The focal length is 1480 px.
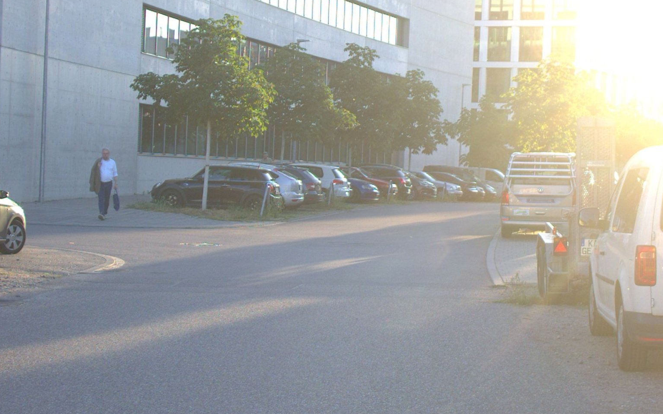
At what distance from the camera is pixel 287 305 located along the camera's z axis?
693 inches

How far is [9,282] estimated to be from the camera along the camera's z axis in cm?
1957

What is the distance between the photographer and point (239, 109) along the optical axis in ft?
136

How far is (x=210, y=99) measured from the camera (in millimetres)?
40518

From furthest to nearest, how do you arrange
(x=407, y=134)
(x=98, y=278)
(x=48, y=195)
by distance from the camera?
(x=407, y=134) > (x=48, y=195) > (x=98, y=278)

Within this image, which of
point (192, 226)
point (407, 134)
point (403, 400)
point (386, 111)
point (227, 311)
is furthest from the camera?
point (407, 134)

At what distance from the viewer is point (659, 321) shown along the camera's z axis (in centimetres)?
1107

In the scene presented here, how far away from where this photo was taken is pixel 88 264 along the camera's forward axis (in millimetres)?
23805

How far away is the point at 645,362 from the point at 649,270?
31.8 inches

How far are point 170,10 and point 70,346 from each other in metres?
41.5

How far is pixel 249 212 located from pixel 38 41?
765 centimetres

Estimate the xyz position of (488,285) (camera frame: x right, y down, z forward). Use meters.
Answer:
(2.22, 1.10, 20.86)

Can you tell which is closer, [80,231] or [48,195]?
[80,231]

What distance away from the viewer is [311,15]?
70.0 m

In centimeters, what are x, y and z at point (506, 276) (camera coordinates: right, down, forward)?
(266, 105, 2242)

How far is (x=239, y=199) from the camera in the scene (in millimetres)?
42845

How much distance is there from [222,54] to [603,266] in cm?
2776

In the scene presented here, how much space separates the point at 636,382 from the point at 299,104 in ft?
130

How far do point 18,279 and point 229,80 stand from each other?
20.8 meters

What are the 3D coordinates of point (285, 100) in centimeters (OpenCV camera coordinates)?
(-128, -300, 4157)

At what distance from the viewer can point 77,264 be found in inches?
925

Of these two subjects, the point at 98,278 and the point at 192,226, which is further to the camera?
the point at 192,226
